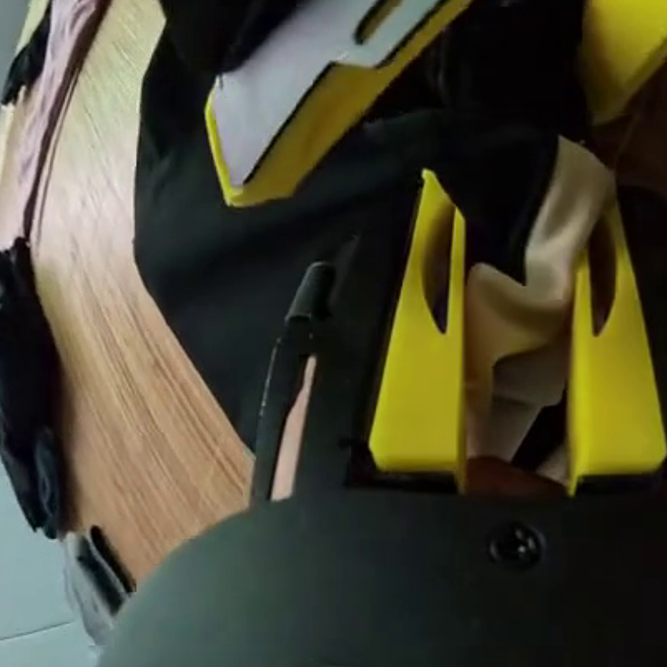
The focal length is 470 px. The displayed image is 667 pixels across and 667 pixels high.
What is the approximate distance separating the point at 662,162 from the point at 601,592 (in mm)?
137

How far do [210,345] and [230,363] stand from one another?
22 millimetres

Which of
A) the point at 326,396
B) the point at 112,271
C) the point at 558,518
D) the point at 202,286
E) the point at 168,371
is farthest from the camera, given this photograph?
the point at 112,271

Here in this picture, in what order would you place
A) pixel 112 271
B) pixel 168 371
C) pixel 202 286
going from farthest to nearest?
pixel 112 271 → pixel 168 371 → pixel 202 286

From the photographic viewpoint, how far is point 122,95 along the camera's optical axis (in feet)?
1.465

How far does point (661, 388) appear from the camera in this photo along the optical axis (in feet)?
0.208

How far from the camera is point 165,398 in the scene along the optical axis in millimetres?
409

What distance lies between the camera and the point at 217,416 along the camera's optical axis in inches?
13.68

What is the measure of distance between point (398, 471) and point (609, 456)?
0.103ft

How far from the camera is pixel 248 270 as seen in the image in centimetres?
26.3

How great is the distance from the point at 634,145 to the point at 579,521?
0.434 ft

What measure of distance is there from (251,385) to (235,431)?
4.8 cm

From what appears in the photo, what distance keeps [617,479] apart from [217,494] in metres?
0.354

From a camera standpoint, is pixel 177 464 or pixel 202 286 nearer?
pixel 202 286

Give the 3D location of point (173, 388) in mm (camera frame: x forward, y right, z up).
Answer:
(394, -131, -49)

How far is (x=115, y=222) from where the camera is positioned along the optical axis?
459 millimetres

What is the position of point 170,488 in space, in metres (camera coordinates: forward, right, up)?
(0.444, -0.157, -0.147)

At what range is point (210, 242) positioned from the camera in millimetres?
277

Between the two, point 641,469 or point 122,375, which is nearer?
point 641,469

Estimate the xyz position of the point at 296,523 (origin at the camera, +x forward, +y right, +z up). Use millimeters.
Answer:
(63, -6, -25)

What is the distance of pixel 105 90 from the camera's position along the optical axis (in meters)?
0.486

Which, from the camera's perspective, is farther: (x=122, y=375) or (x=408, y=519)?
(x=122, y=375)

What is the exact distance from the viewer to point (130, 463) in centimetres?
51.8
